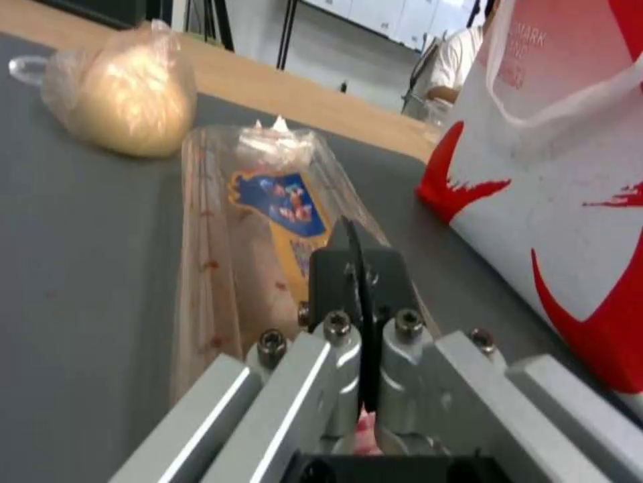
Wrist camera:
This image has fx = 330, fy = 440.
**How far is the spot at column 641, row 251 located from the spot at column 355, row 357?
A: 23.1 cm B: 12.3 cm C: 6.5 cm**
A

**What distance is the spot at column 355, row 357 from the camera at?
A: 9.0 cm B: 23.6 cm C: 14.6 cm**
A

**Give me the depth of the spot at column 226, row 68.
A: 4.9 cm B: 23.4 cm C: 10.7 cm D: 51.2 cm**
D

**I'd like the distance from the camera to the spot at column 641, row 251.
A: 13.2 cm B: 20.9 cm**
B

